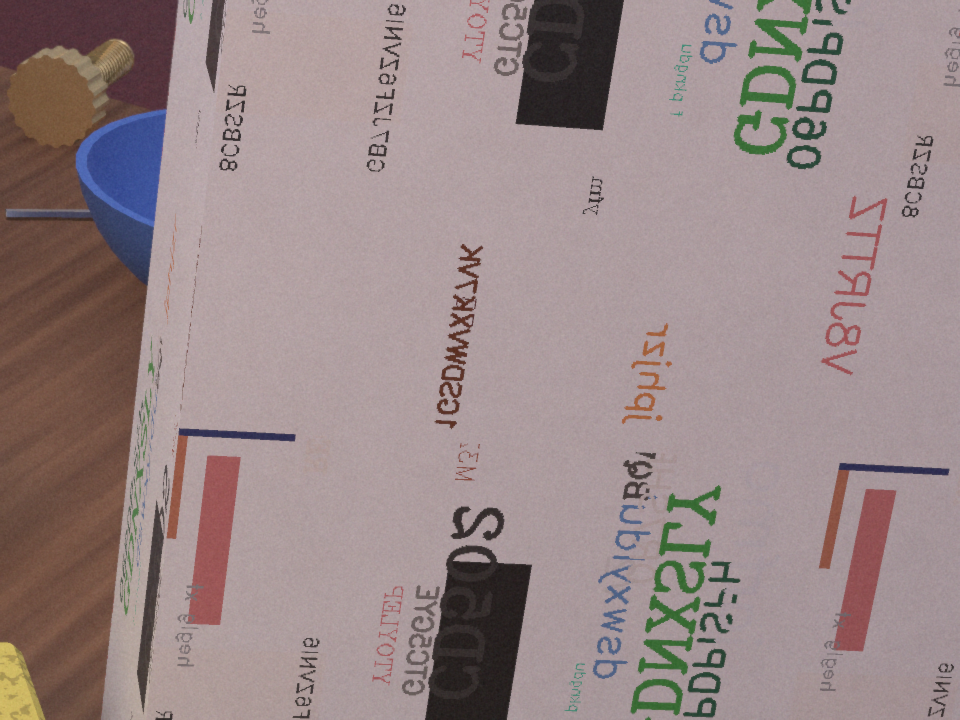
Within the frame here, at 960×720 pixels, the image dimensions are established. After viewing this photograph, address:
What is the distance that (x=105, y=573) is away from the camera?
798 mm

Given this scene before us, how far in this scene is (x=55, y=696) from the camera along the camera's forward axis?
74.4 cm

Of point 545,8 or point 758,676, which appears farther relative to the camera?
point 758,676

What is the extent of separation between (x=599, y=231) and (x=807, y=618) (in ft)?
0.30

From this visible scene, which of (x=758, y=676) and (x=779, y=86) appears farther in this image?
(x=758, y=676)

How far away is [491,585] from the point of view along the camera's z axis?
2.108ft

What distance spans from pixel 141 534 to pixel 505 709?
7.8 cm

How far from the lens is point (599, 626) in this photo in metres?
0.65

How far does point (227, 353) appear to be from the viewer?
24.16 inches

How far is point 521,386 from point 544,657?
0.06 metres

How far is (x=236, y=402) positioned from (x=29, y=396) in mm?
269

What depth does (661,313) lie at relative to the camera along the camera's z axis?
0.62 meters

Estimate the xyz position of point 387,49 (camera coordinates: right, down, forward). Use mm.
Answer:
(-16, -53, 594)

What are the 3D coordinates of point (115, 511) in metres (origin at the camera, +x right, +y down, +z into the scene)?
(-0.087, 0.036, 0.827)

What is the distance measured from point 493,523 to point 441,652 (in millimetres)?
28

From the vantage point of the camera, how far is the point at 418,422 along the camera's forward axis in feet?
2.05

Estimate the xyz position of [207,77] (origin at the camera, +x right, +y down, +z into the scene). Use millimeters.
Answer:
(-48, -49, 607)

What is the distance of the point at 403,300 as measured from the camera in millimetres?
615

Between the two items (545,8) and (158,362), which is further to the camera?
(158,362)

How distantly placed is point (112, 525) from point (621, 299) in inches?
9.18

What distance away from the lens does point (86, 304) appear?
93.5 centimetres
